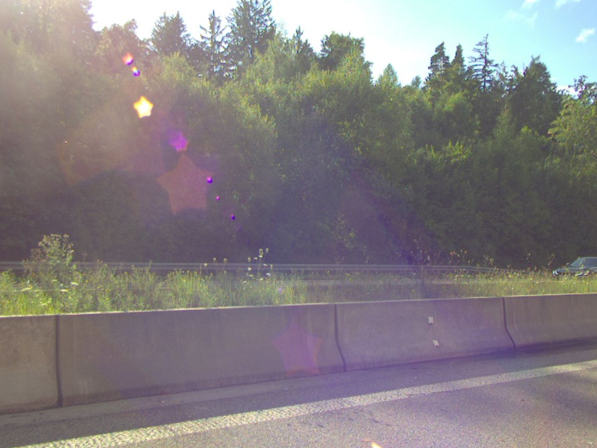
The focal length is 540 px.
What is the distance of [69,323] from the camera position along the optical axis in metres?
5.28

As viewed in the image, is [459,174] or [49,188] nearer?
[49,188]

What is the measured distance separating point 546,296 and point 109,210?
848 inches

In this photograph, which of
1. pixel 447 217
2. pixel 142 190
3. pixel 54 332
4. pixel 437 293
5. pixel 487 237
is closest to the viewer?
pixel 54 332

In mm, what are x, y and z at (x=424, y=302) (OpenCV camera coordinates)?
(1869, 1137, 8208)

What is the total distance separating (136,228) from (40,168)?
5.65 metres

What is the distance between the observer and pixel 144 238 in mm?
27844

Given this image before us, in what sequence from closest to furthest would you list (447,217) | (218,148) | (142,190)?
(142,190)
(218,148)
(447,217)

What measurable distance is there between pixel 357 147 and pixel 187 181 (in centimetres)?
1222

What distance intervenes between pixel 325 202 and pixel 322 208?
6.90 feet

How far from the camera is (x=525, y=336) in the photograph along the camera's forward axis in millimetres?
9229

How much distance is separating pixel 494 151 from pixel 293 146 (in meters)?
20.3

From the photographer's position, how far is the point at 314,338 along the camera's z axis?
6.98 m

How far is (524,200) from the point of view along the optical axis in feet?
158

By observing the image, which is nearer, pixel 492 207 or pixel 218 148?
pixel 218 148

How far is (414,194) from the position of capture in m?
41.3

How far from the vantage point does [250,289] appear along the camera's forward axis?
686 centimetres

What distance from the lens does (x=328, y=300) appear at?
7185 mm

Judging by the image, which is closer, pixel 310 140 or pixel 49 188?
pixel 49 188

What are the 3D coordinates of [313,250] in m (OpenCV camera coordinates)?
(0.93, 1.66, 35.05)

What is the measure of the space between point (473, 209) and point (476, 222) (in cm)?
222

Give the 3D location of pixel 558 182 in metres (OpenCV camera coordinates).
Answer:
(22.77, -3.44, 49.96)

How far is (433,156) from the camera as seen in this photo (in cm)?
4572
